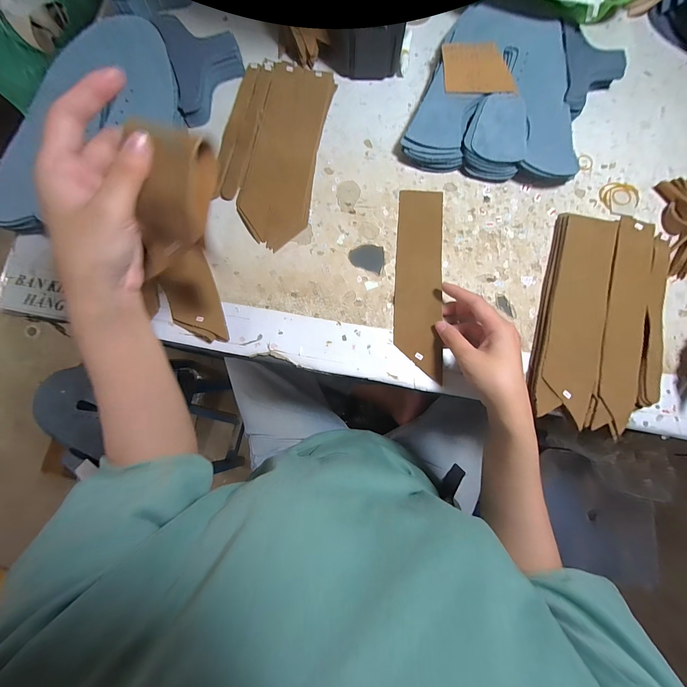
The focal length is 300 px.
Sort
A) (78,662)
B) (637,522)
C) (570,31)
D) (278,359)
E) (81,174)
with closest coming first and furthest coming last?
1. (78,662)
2. (81,174)
3. (278,359)
4. (570,31)
5. (637,522)

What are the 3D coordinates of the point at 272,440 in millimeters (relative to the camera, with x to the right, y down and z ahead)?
(-118, 160, 496)

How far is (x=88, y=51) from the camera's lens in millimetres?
366

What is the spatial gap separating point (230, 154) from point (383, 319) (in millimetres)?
282

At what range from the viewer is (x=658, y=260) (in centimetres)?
33.9

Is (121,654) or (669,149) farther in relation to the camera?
(669,149)

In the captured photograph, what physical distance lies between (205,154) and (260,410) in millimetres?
395

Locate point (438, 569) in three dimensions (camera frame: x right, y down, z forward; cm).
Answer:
(5.8, 13.8, 18.3)

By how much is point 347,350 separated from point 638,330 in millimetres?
318

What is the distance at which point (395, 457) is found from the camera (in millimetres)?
412

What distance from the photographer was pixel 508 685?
0.456 feet

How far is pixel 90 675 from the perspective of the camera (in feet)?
0.415

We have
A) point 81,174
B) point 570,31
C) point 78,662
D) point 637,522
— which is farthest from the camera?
point 637,522

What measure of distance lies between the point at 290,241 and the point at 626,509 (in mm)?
814

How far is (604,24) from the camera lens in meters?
0.420

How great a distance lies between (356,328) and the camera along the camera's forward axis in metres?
0.349

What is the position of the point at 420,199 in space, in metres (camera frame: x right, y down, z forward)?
(0.097, -0.181, 0.376)

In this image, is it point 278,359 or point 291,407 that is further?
point 291,407

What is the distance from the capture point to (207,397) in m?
1.178

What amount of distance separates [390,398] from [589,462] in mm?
434

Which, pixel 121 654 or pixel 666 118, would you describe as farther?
pixel 666 118

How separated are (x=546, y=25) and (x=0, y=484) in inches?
82.86

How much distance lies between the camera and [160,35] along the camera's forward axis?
0.375 metres
